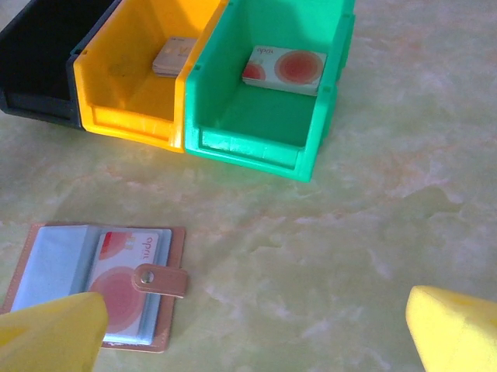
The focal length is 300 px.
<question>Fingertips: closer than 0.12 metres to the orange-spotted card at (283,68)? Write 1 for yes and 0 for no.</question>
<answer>0</answer>
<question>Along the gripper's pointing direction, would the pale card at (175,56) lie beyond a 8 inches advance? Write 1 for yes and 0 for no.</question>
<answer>1</answer>
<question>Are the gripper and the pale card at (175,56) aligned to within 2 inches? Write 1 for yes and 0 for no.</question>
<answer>0</answer>
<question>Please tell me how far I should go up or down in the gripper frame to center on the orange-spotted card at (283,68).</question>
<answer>up: 0.051 metres</answer>
